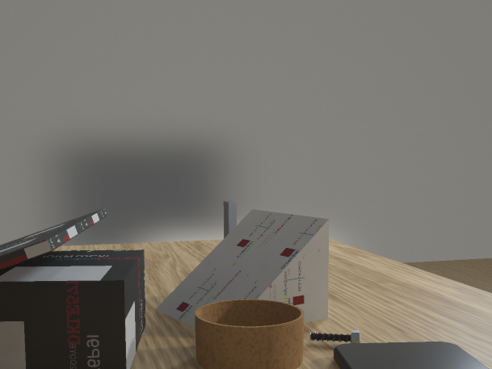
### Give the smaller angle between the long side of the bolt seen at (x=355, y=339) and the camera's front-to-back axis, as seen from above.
~81°

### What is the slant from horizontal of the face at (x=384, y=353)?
~0°

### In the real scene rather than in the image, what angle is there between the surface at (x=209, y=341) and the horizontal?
~89°

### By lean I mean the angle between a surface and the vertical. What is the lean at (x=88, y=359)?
~0°

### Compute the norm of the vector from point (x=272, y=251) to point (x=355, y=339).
~99 millimeters

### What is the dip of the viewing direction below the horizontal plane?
~3°

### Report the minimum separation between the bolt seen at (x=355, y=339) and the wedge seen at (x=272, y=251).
~37 millimeters

